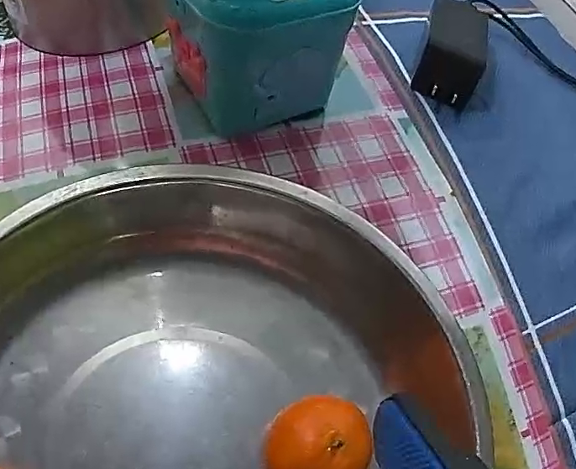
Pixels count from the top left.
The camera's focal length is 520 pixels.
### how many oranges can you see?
just one

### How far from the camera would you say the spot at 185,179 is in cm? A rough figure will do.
21 centimeters

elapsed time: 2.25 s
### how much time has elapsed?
2.25 s

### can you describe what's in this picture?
a round orange fruit sits in a shiny metal basin on a pink checkered cloth, with a teal container and a black power adapter nearby.

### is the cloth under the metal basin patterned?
yes, it is

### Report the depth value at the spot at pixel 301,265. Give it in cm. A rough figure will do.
22 centimeters

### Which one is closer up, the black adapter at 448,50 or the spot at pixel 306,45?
The spot at pixel 306,45

